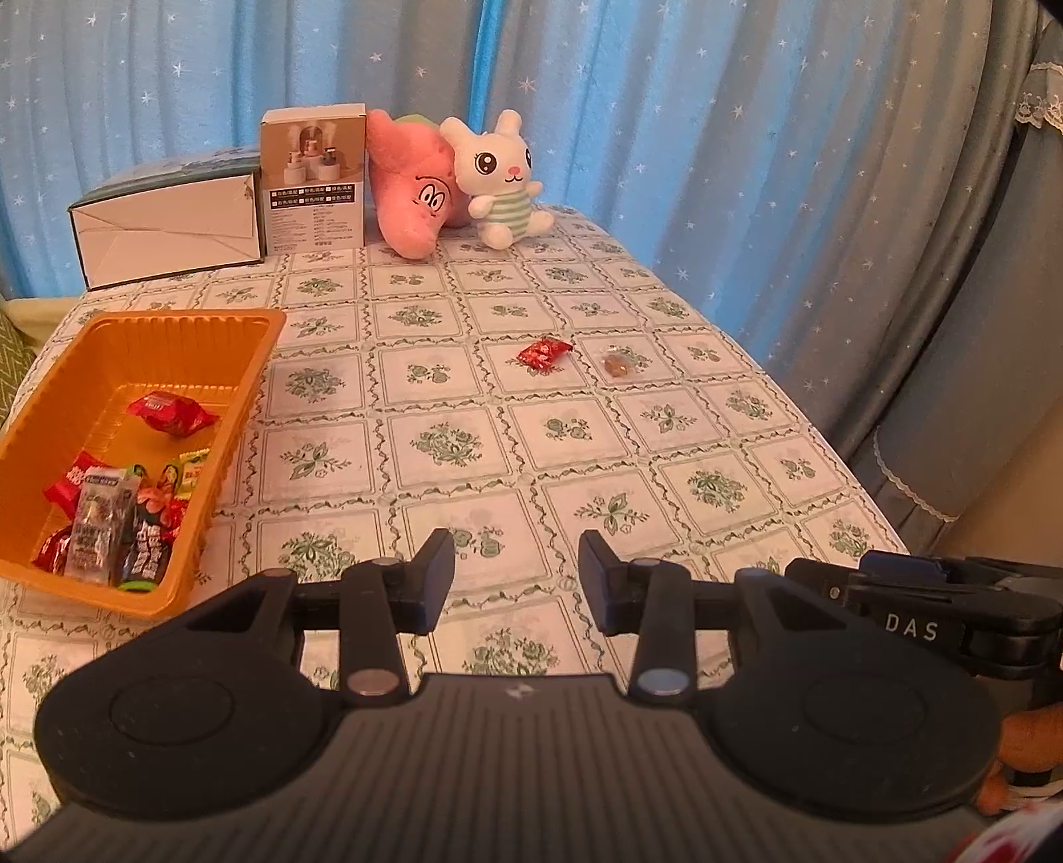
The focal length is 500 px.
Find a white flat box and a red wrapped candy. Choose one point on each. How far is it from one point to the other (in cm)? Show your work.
White flat box: at (167, 233), depth: about 46.8 cm
Red wrapped candy: at (545, 354), depth: about 45.6 cm
Gap across the image: about 49.0 cm
Depth gap = 46.8 - 45.6 = 1.2 cm
Distance = sqrt(gap across the image^2 + depth gap^2) = sqrt(49.0^2 + 1.2^2) = 49.0 cm
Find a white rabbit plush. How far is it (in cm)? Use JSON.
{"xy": [499, 180], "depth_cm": 57.8}
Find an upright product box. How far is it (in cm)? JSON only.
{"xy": [313, 180], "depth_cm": 52.1}
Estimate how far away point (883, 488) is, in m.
1.031
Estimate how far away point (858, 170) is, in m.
0.807
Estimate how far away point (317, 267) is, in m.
0.548
